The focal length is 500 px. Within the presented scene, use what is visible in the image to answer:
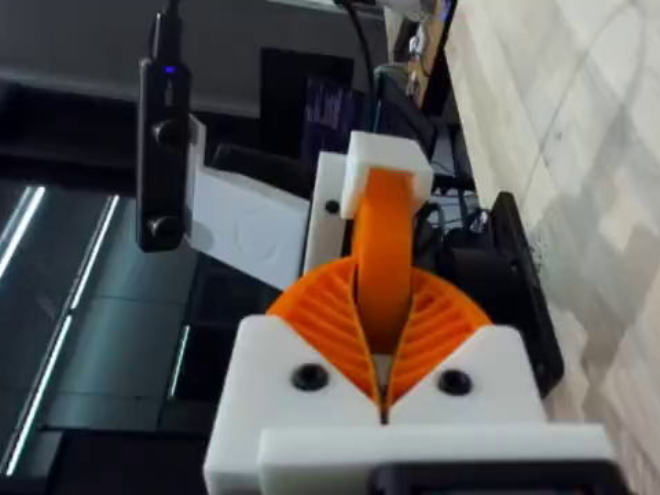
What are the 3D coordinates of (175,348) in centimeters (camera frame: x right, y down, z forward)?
(-113.9, 75.0, 385.2)

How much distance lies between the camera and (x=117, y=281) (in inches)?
157.92

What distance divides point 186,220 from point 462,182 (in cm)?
92.1

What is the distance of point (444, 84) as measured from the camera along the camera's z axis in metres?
1.39

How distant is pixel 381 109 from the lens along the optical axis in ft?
3.71

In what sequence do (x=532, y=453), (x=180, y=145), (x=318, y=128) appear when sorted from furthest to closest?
(x=318, y=128) > (x=180, y=145) > (x=532, y=453)

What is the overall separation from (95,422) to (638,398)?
380.5 cm

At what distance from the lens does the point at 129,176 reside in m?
3.22

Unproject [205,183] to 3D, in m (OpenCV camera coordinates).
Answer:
(-0.078, -0.041, 0.326)

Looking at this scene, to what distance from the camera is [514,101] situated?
1.631 ft

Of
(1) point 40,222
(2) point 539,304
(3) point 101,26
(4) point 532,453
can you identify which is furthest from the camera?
(1) point 40,222

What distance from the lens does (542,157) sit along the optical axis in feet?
1.39

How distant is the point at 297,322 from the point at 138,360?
3.93m

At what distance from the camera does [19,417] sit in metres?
3.15

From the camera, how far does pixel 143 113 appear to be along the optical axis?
1.031ft

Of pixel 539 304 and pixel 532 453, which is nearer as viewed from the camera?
pixel 532 453

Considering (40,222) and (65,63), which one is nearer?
(65,63)

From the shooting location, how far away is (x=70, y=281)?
3652 millimetres

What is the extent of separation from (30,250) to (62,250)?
0.19 m

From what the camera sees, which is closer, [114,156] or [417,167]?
[417,167]

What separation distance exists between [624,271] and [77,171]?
339.4cm

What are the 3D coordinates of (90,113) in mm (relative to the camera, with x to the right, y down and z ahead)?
(-1549, -874, 3389)

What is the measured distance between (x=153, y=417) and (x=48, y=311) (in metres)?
0.99
